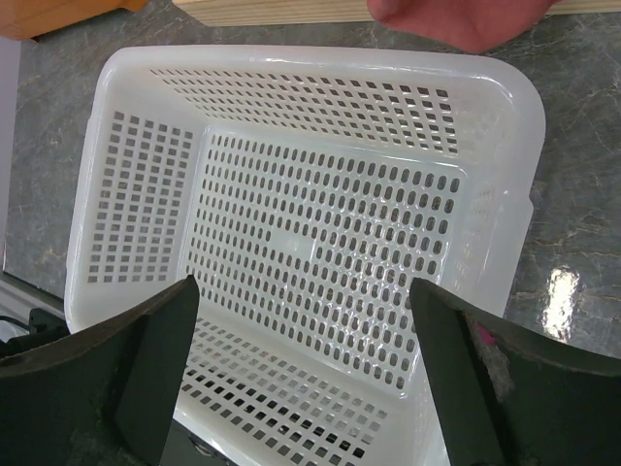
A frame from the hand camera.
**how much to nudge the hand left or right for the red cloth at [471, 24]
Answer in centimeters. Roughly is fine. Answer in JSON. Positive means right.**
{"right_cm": 10}

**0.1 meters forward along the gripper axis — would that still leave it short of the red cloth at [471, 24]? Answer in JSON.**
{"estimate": true}

